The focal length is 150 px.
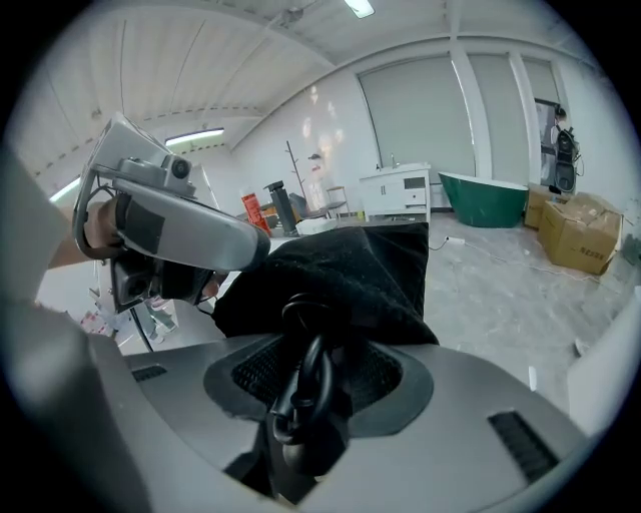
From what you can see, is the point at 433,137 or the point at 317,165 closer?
the point at 433,137

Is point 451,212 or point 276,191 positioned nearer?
point 276,191

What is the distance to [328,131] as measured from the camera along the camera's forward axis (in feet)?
7.80

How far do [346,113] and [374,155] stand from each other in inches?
35.86

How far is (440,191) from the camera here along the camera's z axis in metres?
1.95

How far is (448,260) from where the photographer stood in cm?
119.5

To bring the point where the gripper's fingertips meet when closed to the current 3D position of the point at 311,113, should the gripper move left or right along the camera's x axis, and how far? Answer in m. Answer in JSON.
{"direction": "left", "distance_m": 0.144}

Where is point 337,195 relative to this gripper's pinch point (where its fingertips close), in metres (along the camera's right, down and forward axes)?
(0.333, -1.150, 2.655)

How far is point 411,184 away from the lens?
70.85 inches

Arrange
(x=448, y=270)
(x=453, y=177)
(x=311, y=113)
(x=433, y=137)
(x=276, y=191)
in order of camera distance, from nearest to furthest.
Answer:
(x=276, y=191) → (x=448, y=270) → (x=453, y=177) → (x=433, y=137) → (x=311, y=113)

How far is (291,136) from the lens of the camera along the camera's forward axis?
276.7 cm

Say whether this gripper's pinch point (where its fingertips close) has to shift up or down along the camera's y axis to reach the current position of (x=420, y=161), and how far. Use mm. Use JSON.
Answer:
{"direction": "up", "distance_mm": 1556}

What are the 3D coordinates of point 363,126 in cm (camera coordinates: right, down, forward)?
(72.5, -213.0, 205.3)

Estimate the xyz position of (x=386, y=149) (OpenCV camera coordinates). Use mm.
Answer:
(1130, -1772, 2168)

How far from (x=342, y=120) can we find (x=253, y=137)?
2.51 meters

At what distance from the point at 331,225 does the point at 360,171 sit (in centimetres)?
258.1

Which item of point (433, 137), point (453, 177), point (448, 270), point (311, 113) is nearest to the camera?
point (448, 270)

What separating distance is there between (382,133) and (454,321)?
9.156 ft

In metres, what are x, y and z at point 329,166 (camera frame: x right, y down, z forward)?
(0.181, -1.709, 2.741)

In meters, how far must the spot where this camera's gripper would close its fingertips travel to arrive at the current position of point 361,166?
2.93

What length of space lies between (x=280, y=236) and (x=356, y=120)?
2.76m

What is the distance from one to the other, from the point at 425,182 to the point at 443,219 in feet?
2.13

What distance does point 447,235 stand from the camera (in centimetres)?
151.7

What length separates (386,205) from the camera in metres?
2.15

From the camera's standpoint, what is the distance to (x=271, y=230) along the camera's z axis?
677mm

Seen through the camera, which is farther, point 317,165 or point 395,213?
point 317,165

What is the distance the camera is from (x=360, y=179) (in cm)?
214.2
